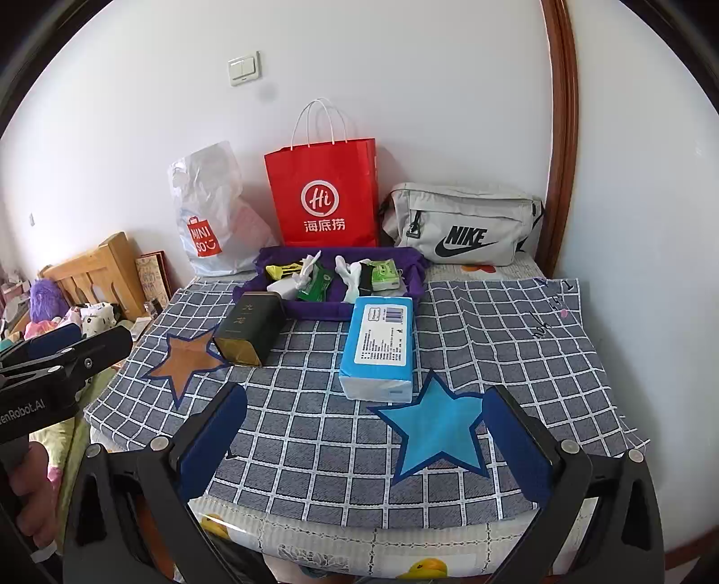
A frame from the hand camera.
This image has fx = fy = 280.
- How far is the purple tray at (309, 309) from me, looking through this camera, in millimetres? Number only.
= 472
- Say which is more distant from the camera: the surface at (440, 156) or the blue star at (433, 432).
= surface at (440, 156)
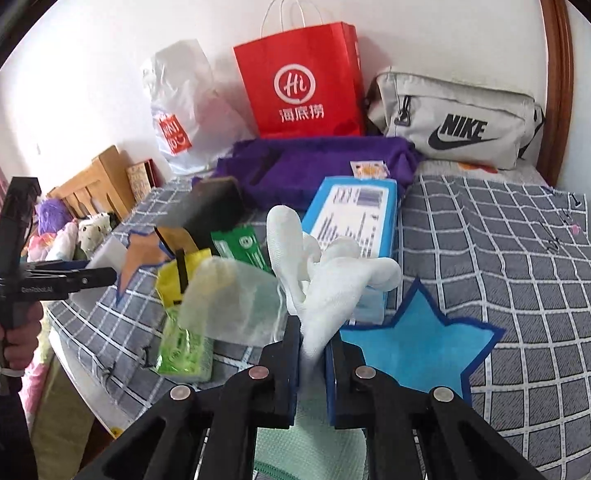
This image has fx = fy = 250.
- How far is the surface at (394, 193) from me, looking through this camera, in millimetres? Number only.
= 255
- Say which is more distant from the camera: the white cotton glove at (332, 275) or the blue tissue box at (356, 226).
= blue tissue box
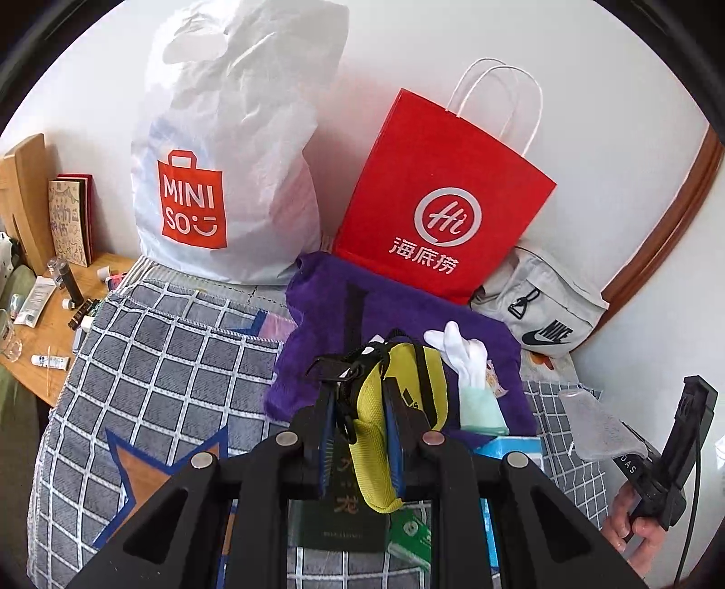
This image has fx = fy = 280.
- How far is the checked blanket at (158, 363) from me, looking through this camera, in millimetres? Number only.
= 233
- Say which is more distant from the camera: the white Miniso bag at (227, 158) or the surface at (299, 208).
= surface at (299, 208)
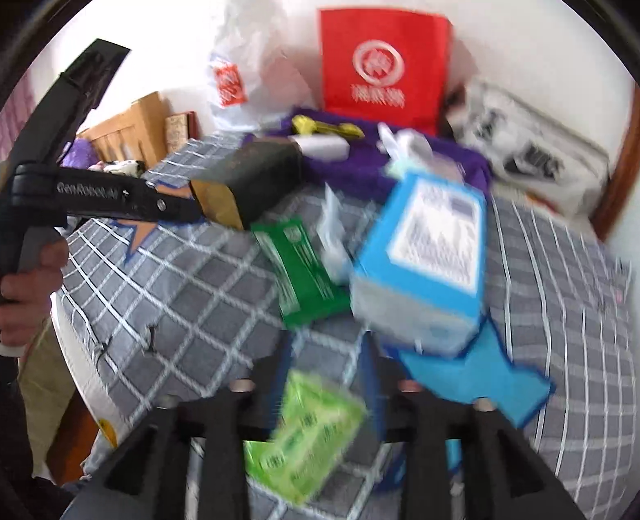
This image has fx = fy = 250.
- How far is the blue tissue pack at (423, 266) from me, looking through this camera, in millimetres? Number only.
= 150
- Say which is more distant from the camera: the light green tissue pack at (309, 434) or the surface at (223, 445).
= light green tissue pack at (309, 434)
